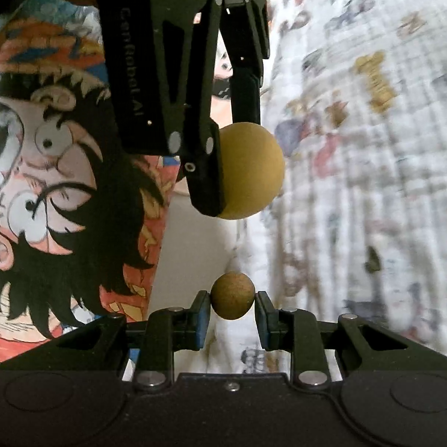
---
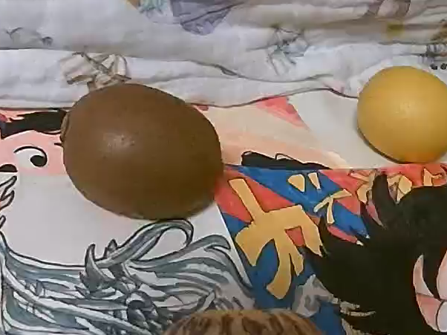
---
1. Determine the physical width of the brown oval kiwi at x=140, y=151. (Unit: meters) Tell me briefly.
Just about 0.066 m.
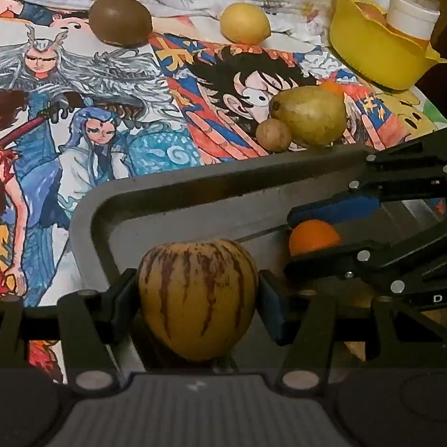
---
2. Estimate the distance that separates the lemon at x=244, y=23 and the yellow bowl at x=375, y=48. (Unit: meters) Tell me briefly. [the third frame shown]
Straight line: 0.208 m.
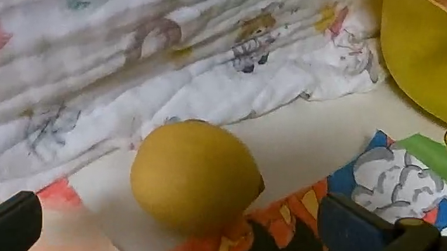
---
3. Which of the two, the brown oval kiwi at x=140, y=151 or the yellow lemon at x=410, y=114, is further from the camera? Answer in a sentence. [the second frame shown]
The yellow lemon lies farther out.
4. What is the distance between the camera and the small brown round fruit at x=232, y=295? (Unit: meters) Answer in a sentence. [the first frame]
The small brown round fruit at x=232, y=295 sits about 0.150 m away.
